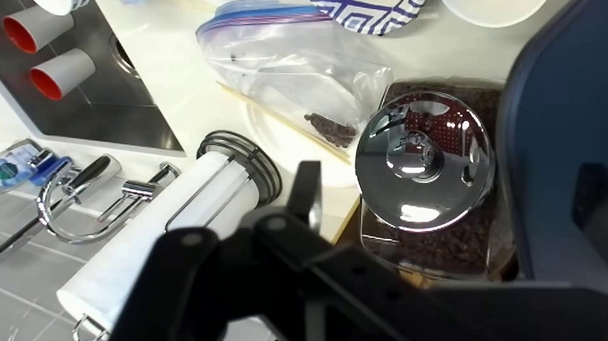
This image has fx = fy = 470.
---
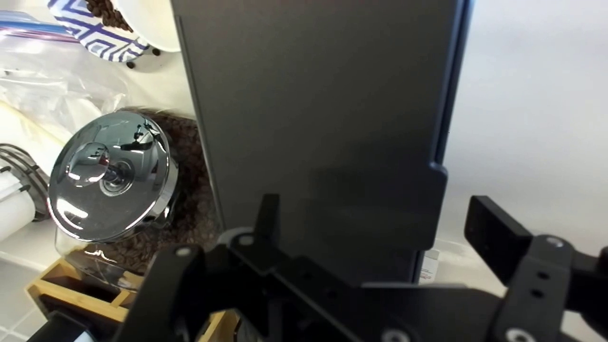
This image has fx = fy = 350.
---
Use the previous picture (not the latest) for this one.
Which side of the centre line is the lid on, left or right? Right.
